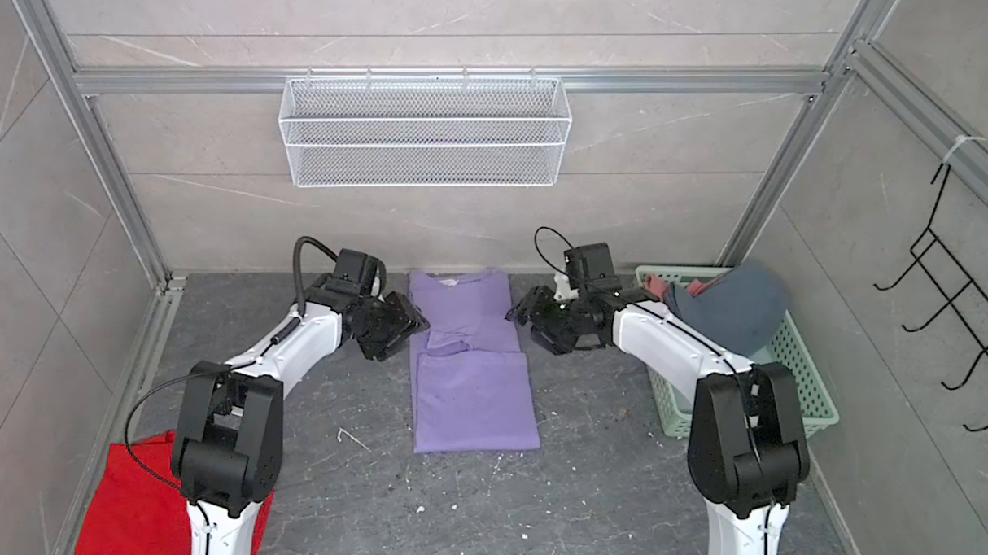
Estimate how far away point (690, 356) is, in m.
0.621
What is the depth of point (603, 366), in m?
1.086
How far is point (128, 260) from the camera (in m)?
1.170
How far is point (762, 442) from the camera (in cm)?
57.4
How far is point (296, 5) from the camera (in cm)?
85.6
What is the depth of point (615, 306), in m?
0.738
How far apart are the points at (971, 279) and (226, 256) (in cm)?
118.9
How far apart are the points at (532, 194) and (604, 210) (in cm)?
14.6
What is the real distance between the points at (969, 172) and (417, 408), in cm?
78.8
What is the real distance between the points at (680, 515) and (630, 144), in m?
0.623
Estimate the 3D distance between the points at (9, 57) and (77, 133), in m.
0.156
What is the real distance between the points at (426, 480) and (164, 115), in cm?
74.3
